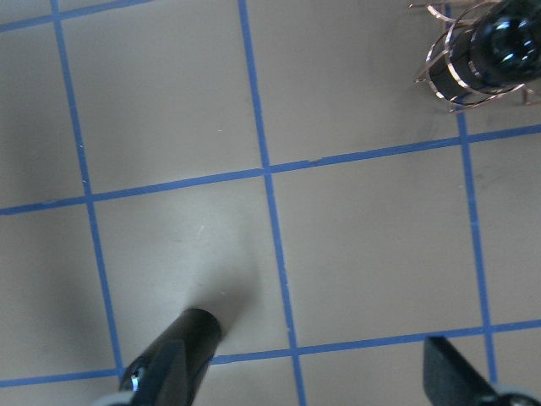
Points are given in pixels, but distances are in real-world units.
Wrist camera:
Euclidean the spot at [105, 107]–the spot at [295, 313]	14.4 in
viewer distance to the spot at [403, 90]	18.8 in
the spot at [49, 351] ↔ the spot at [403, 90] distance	23.1 in
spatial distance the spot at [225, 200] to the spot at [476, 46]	12.7 in
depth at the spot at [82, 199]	20.5 in
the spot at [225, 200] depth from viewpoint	19.9 in
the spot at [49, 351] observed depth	21.2 in
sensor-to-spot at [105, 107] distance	20.1 in
